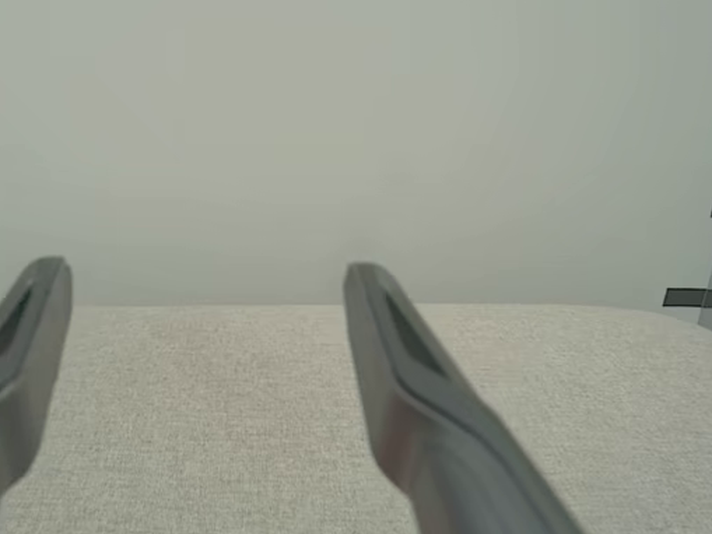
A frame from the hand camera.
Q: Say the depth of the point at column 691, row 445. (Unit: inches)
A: Approximately 16.2 in
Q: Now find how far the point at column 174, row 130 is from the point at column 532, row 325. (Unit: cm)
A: Approximately 35.4 cm
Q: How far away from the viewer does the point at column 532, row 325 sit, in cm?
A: Approximately 53.5 cm
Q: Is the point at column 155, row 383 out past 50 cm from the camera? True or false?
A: False
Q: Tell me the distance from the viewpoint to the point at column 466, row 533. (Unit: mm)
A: Approximately 76 mm
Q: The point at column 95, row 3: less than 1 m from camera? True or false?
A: True
